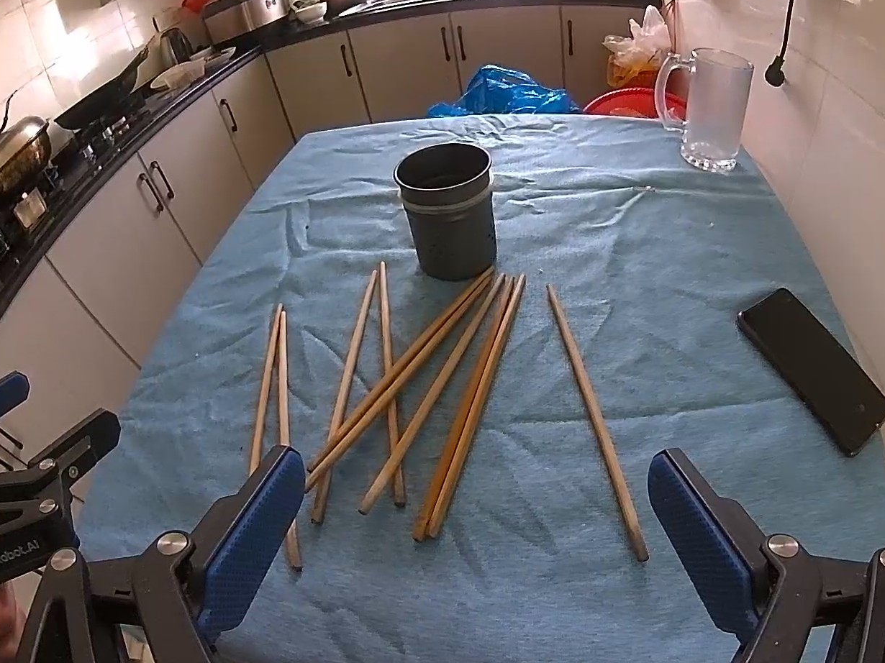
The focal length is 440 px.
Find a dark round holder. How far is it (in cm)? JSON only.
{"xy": [457, 255], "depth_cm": 37.6}
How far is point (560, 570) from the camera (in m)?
0.235
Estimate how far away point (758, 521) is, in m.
0.230
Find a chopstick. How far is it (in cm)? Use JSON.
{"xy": [557, 311], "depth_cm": 36.2}
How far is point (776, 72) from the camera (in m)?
0.513
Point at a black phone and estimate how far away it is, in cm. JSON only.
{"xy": [790, 336], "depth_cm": 31.0}
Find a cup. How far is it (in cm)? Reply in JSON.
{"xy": [722, 77], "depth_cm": 39.6}
